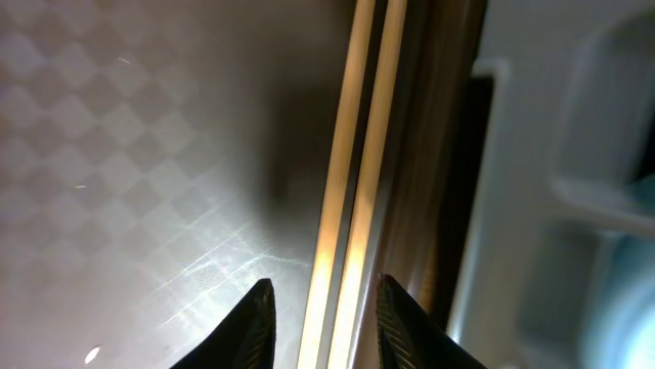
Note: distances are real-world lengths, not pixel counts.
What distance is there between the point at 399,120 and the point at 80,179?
0.402ft

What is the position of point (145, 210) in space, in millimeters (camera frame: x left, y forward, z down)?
(68, 127, 11)

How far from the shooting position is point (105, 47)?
0.117 metres

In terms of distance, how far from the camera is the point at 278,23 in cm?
12.0

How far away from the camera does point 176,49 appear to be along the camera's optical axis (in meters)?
0.119

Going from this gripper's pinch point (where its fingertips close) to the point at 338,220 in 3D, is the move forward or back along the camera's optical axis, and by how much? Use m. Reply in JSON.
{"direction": "forward", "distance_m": 0.037}

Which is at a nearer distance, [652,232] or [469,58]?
[652,232]

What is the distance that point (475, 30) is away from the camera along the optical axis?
123 millimetres

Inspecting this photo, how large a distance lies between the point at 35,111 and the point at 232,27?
7.7 centimetres

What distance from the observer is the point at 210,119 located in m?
0.123

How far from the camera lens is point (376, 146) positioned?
12.8 cm

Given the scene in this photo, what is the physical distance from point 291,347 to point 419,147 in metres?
0.098

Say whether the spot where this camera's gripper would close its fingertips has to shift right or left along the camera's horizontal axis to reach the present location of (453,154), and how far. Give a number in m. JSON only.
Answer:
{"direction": "right", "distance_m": 0.050}

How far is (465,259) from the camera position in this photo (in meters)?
0.129

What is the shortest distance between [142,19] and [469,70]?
12.0 cm

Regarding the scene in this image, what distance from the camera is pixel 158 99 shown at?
121 millimetres

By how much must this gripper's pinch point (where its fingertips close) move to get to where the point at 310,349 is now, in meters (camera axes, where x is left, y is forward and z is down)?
(0.006, 0.045, 0.035)

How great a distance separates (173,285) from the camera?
13.2cm

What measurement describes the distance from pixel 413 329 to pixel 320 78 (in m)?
0.091

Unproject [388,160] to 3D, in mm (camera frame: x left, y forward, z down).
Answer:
(-25, 130, -9)

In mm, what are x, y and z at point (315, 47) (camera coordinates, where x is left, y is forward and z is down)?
(3, 122, -49)

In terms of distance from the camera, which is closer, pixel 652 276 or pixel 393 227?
pixel 652 276

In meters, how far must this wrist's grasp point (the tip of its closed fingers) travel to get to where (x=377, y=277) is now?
0.046

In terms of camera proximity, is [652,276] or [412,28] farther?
[412,28]

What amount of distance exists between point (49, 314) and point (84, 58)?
100mm
